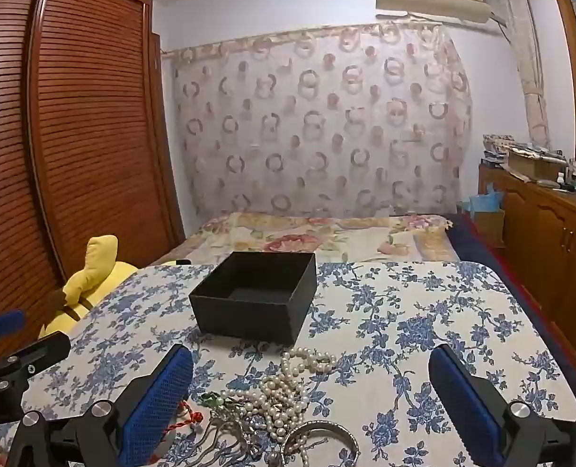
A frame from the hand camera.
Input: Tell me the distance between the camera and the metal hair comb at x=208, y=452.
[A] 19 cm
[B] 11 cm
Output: [A] 19 cm
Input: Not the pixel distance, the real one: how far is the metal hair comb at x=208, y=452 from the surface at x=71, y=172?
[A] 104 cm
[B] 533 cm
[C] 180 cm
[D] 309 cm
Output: [A] 104 cm
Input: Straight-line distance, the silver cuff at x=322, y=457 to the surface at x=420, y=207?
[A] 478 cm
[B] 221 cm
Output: [B] 221 cm
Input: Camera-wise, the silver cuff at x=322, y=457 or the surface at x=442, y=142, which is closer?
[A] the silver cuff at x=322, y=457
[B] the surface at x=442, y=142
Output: [A] the silver cuff at x=322, y=457
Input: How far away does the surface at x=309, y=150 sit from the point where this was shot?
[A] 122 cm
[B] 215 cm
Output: [B] 215 cm
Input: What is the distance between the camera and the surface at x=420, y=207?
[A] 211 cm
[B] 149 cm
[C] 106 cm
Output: [A] 211 cm
